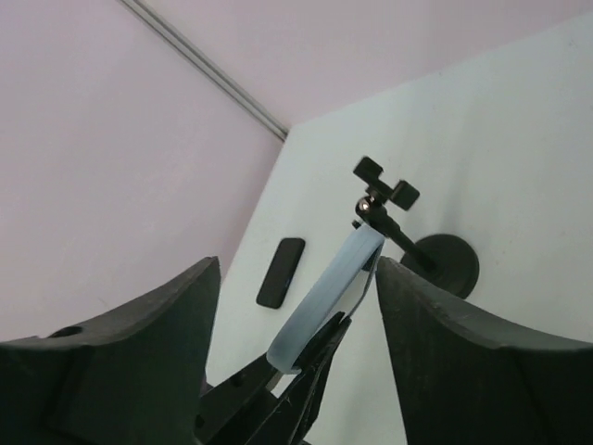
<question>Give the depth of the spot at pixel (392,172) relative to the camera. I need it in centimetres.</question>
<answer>65.8 centimetres</answer>
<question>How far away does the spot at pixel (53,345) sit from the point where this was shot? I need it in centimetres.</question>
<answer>6.2 centimetres</answer>
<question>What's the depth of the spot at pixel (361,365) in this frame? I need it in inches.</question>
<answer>19.9 inches</answer>
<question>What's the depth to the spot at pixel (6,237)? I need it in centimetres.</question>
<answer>66.8 centimetres</answer>
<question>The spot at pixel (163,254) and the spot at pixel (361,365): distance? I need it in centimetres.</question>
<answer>55.7 centimetres</answer>
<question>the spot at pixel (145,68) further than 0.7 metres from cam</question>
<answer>yes</answer>
